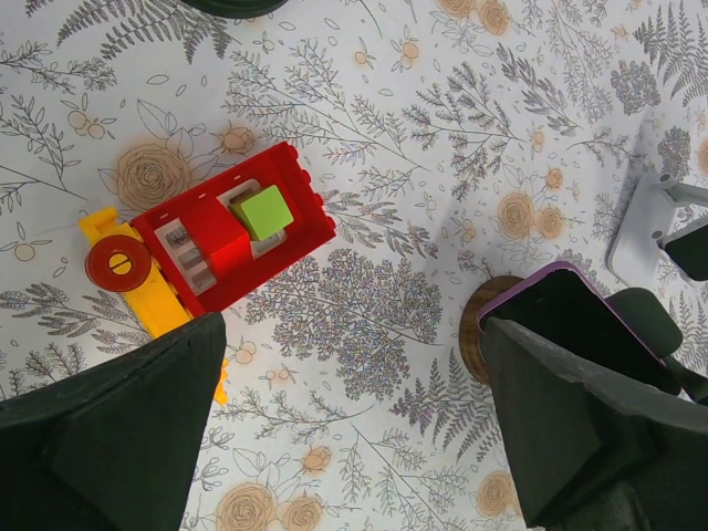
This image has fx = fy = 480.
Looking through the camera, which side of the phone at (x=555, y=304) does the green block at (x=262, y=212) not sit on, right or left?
right

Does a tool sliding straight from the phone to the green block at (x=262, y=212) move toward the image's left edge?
yes

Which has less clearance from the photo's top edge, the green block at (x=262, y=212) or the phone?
the green block

